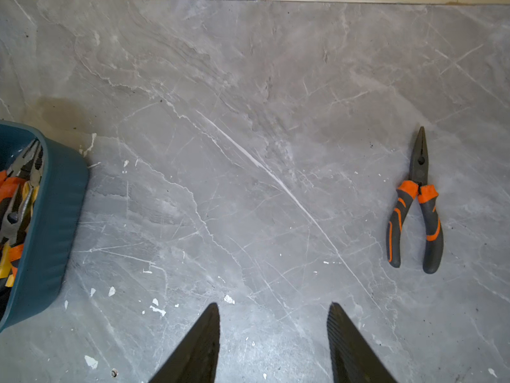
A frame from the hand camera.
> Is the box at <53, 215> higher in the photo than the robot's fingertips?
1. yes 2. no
1.
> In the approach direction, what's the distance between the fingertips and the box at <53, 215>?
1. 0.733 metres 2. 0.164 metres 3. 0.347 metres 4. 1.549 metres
2.
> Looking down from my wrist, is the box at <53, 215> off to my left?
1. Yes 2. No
1.
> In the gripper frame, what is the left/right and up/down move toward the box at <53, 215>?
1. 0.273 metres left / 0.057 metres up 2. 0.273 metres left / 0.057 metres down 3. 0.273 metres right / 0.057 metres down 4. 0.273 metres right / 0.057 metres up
2.
